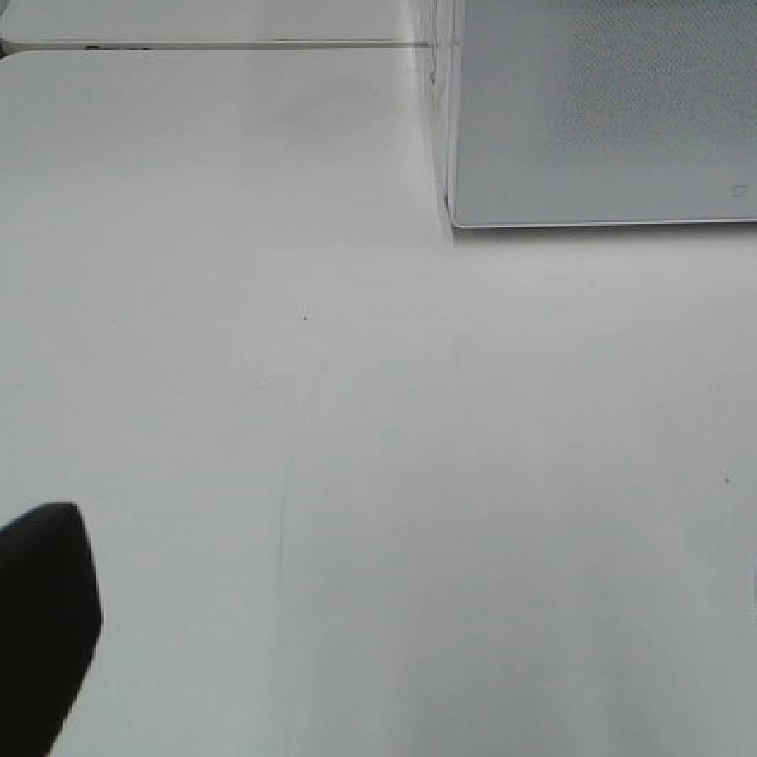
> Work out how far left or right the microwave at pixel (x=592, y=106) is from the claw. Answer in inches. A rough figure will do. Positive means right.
+4
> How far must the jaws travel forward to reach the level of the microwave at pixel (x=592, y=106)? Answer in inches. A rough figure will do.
16
